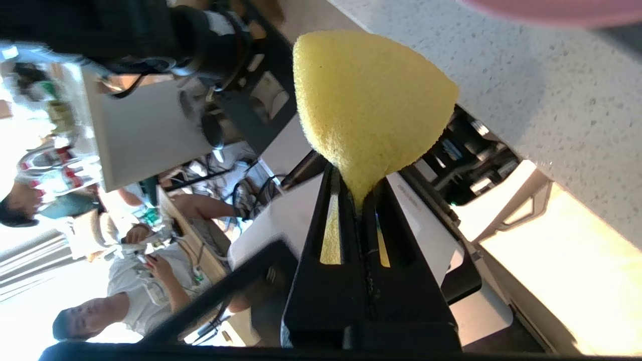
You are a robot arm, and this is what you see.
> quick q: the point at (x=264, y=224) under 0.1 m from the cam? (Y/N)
N.
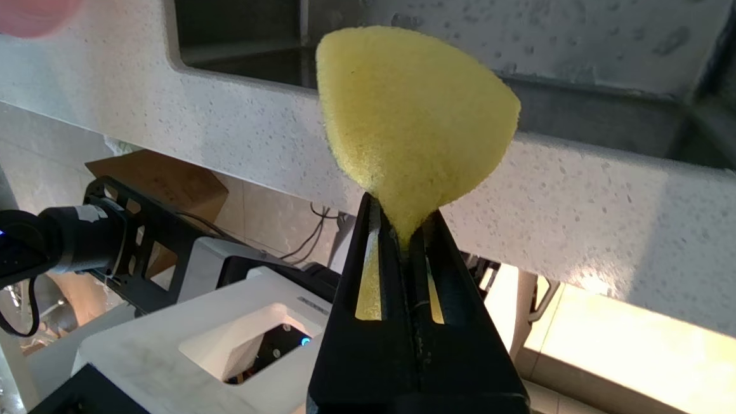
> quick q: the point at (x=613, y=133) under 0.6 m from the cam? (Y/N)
Y.
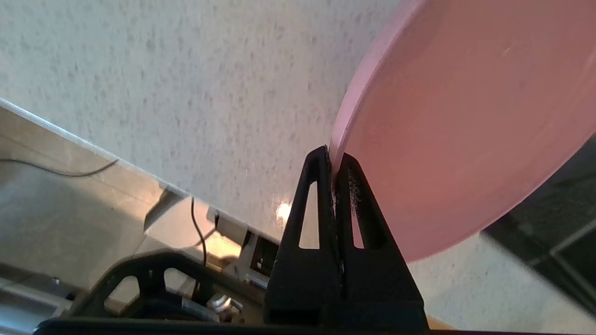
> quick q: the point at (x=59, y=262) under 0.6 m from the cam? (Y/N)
N.
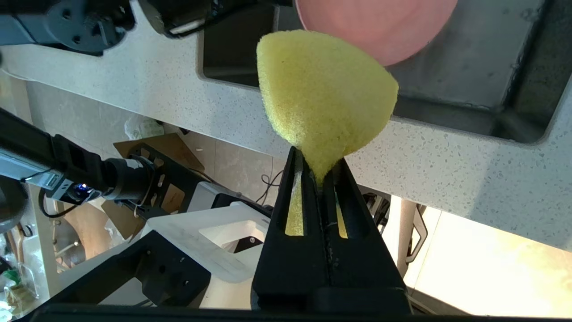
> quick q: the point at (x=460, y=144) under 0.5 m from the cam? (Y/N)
Y.
